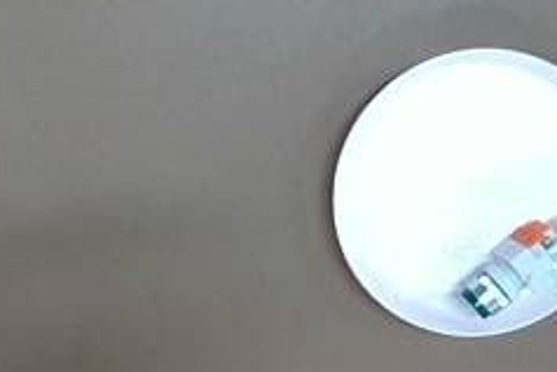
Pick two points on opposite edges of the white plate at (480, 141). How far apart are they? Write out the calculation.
Real span: about 18.3 cm
Edge pixels: (479, 50), (479, 335)
Apparent span = 335 - 50 = 285 px
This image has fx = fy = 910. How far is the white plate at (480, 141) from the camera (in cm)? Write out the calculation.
Depth = focal length * real span / apparent span = 910 * 18.3 / 285 = 58.4 cm
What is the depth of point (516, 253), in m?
0.569
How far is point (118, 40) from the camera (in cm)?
57.9
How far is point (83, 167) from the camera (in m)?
0.595
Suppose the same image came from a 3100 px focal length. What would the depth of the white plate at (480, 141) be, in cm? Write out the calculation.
Depth = focal length * real span / apparent span = 3100 * 18.3 / 285 = 199.1 cm
